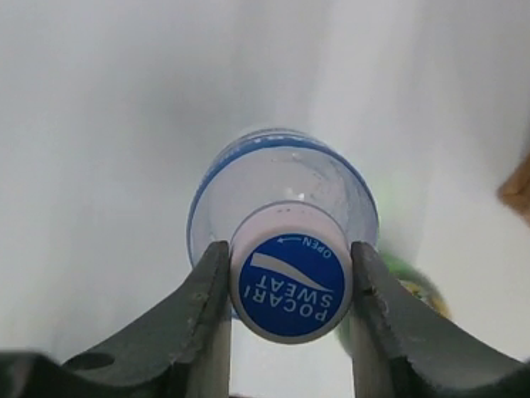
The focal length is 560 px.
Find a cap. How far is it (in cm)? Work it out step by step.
Pixel: (290, 287)
Endpoints: (291, 202), (291, 343)
Span in pixels = 343 − 202 = 141 px
Real span ≈ 3.3 cm
Depth = focal length × real span / span in pixels = 560 × 3.3 / 141 = 13.1 cm
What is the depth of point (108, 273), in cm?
38.8
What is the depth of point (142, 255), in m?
0.389
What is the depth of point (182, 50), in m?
0.384
